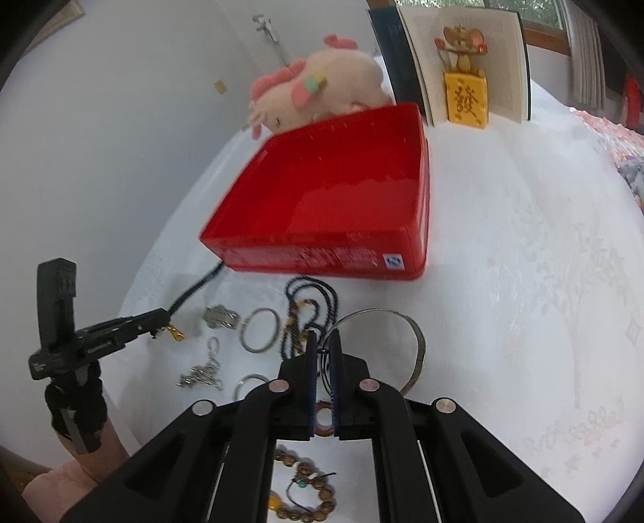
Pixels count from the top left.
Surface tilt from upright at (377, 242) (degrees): 3
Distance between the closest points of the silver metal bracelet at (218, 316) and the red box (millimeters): 47
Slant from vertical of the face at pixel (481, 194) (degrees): 90
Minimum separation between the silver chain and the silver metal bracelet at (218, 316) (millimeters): 12
